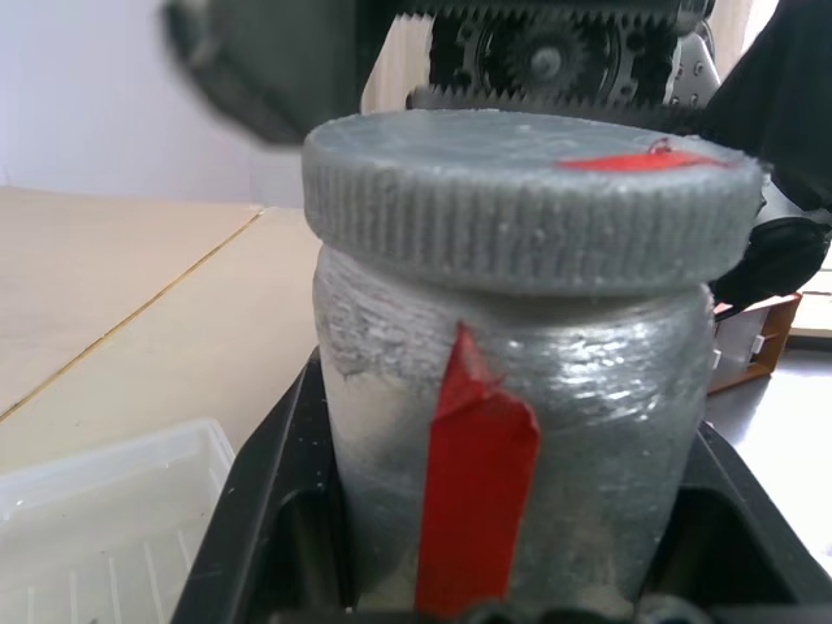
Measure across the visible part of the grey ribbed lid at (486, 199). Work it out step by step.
Physical span ≈ 5.0 cm
Endpoints: (304, 184), (751, 223)
Span in pixels = √((751 − 304)² + (223 − 184)²) = 449 px
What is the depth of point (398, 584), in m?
0.062
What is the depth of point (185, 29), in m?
0.071
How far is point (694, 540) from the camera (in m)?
0.061
